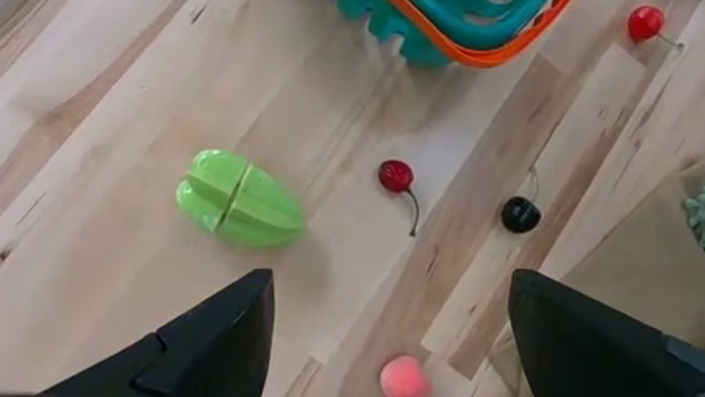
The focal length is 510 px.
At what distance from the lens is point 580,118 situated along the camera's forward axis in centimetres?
38.5

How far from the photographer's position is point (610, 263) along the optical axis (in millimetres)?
370

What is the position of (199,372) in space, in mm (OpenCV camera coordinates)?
(-20, 23, 65)

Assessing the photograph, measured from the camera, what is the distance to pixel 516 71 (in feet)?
1.256

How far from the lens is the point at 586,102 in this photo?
38.8 cm

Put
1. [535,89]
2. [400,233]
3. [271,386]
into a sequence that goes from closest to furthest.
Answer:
[271,386] < [400,233] < [535,89]

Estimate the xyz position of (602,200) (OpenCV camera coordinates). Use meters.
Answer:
(0.188, 0.002, 0.377)

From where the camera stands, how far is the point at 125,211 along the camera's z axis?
0.329 metres

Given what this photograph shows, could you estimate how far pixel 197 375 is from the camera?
65mm

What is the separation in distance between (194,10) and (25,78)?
0.389ft

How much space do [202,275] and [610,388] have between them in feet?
0.957

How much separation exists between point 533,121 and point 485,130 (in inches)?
1.56

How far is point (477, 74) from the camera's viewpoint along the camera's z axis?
1.239 ft

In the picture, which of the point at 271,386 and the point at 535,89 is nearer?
the point at 271,386

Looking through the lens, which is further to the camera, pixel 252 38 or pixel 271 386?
pixel 252 38

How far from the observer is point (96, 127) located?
333 mm

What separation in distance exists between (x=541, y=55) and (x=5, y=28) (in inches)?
14.86

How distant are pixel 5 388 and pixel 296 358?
0.176 m

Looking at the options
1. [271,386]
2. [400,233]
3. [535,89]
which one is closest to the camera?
[271,386]

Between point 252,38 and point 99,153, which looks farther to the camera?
point 252,38

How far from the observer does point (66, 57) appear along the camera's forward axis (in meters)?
0.337

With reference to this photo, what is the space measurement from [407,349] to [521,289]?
0.831ft

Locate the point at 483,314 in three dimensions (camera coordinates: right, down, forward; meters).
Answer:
(0.092, 0.082, 0.352)
